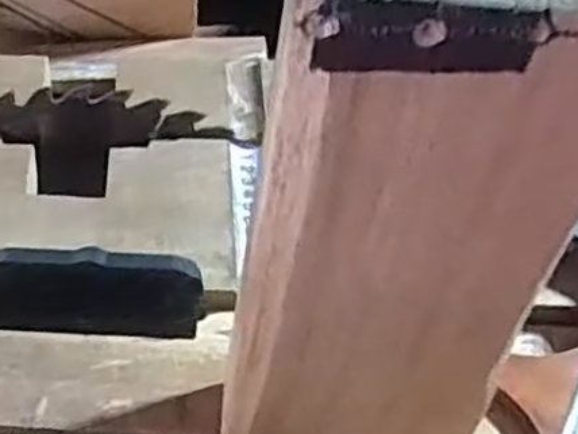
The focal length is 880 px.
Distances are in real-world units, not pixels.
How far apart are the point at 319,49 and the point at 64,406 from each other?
23.7 cm

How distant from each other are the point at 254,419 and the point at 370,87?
177mm

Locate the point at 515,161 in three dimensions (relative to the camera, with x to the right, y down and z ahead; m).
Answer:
(0.061, -0.016, 0.277)

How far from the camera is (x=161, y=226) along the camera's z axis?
48.4cm

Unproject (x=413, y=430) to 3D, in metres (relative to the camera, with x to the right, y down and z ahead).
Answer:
(0.047, 0.086, 0.380)

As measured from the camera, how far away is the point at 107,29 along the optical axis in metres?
0.621

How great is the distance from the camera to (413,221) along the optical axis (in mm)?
295

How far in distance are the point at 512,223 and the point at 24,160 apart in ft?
1.012

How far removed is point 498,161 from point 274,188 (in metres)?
0.064

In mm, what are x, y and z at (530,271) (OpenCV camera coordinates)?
(73, 17, 313)

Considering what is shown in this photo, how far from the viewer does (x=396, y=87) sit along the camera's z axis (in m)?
0.257

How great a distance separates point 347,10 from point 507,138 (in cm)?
6.3

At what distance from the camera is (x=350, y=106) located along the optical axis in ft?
0.857

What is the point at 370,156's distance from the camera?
0.274m

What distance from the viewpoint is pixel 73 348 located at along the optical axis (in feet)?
1.404

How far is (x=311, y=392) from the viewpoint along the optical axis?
1.207 feet

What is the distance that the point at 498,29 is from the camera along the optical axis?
9.65 inches
